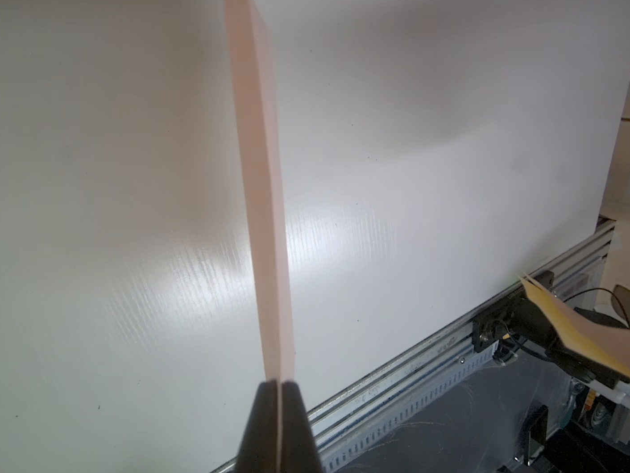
Is the spot at pixel (113, 327) nearer to the point the photo was taken from than the counter located at (37, 194)?
No.

Length of the straight line joining the spot at pixel (408, 229) and the spot at pixel (624, 10)?
Roughly 43.3cm.

how far away is the spot at pixel (624, 10) from the camera in this shot
Around 46.4cm.

The spot at pixel (330, 112) to the counter located at (37, 194), how far?
Best guess: 24.1cm.

